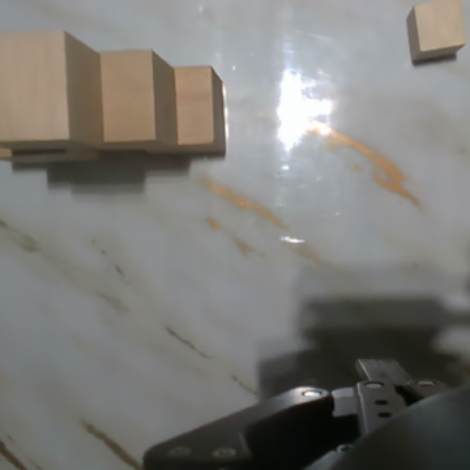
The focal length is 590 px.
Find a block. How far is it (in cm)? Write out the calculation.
Pixel: (430, 41)
Opposite edges: (409, 34), (463, 26)
Size in pixels = sqrt((463 - 409)^2 + (34 - 26)^2) = 55 px
True size: about 3.4 cm
Depth = focal length * true size / size in pixels = 590 * 3.4 / 55 = 36.5 cm
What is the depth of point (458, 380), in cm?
42.0
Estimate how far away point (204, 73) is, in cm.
36.6
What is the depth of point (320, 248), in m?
0.420
